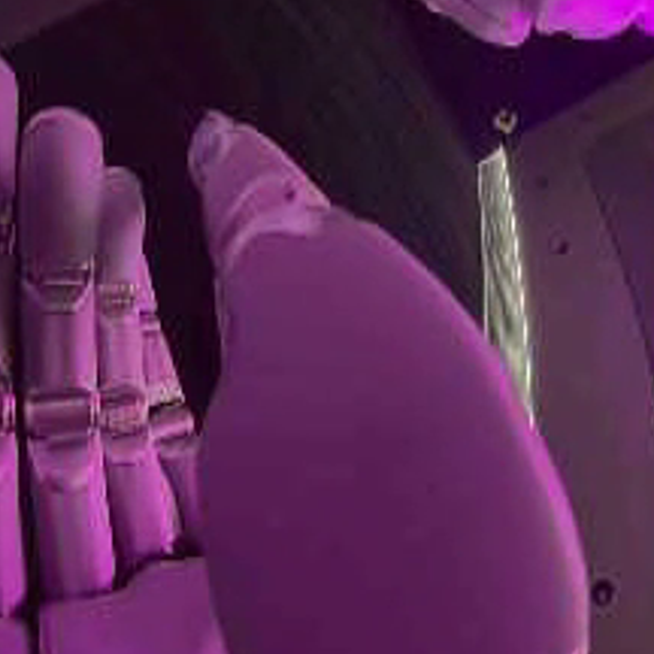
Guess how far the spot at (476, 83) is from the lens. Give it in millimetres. Approx. 2474 mm.
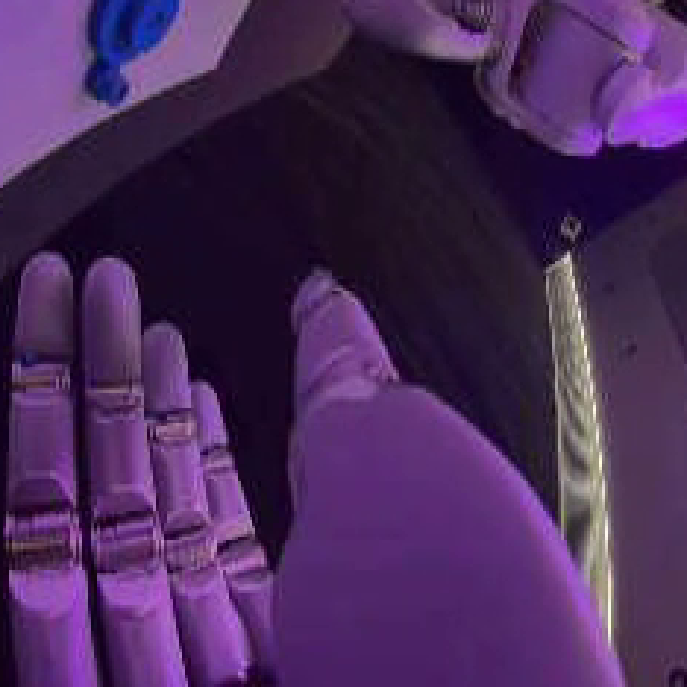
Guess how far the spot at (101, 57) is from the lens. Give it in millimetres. Approx. 181 mm.
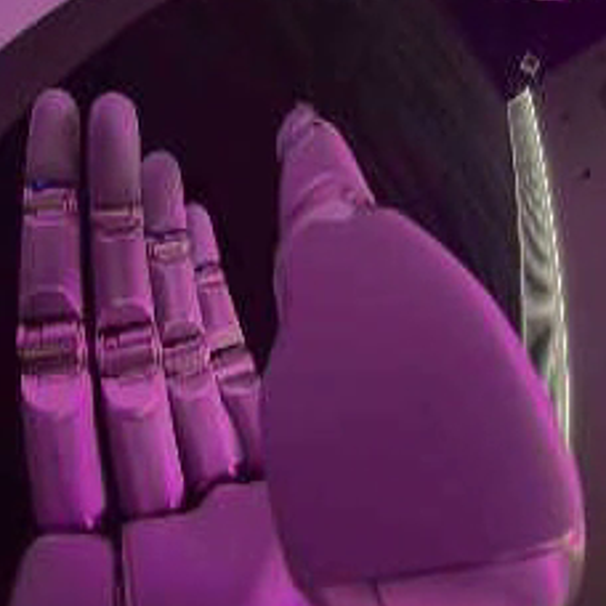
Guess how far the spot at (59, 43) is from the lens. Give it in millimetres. Approx. 216 mm.
